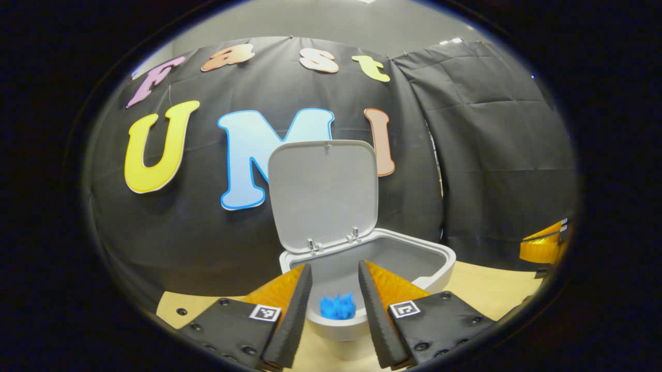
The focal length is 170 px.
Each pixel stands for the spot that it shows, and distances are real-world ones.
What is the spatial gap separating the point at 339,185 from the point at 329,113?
1.298 feet

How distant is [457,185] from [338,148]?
822 millimetres

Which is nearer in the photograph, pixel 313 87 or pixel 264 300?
pixel 264 300

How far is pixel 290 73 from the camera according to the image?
1.667 ft

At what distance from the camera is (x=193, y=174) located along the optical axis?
36.1 cm

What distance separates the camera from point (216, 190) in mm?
391

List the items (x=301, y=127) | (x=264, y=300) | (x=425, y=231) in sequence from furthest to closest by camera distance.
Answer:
(x=425, y=231) > (x=301, y=127) > (x=264, y=300)

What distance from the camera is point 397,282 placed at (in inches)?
3.73

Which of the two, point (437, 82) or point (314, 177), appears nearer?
point (314, 177)

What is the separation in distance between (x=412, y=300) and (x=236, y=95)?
2.265ft

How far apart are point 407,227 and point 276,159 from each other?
0.698 metres

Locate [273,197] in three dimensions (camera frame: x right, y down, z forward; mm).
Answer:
(-92, 13, 257)

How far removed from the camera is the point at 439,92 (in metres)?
0.697

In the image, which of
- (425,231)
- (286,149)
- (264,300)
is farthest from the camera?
(425,231)

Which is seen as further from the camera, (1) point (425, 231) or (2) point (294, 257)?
(1) point (425, 231)

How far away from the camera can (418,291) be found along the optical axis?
3.01 inches

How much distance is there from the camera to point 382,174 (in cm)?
64.0

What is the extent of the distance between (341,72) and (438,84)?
65.5 centimetres

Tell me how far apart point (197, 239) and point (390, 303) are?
518 mm

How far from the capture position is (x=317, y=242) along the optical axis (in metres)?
0.295

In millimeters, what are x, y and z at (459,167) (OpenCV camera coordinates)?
(717, -145, 710)

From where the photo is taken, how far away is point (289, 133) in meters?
0.487

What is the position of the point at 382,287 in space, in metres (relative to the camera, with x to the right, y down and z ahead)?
(0.036, 0.075, 0.090)
